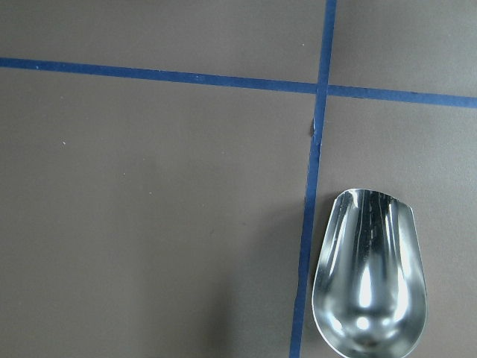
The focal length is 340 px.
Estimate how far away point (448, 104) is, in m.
0.329
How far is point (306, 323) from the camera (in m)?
0.337
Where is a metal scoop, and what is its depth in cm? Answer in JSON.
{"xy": [369, 280], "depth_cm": 31.0}
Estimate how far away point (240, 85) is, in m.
0.338
